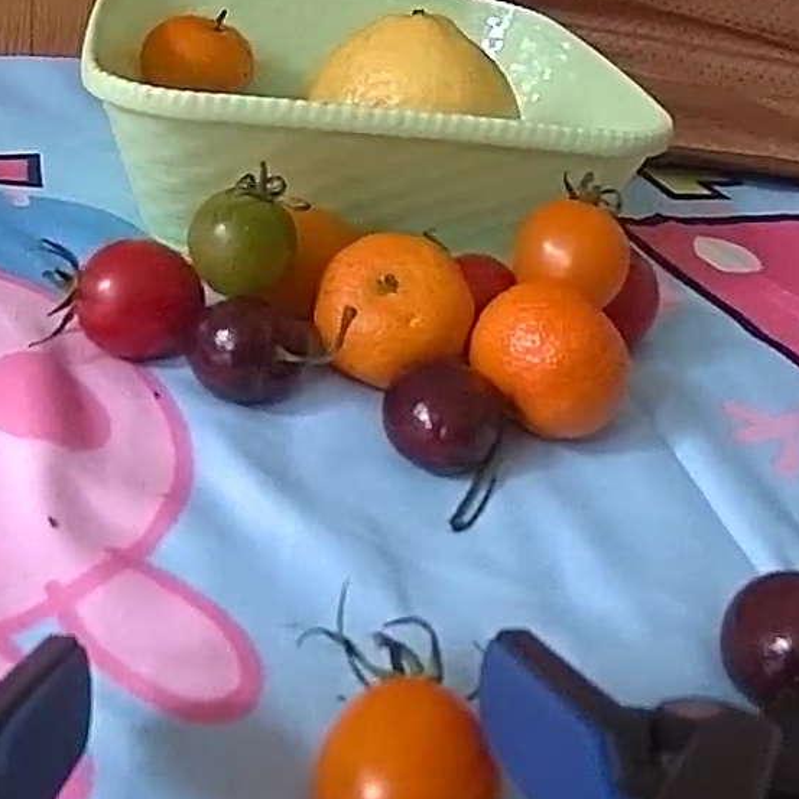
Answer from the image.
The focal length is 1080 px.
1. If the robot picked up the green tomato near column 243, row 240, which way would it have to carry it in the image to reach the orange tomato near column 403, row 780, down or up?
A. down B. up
A.
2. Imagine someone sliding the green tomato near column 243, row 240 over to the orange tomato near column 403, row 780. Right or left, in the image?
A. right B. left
A.
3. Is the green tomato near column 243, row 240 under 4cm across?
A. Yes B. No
A.
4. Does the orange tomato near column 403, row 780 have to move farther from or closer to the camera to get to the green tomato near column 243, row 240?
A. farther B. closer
A.
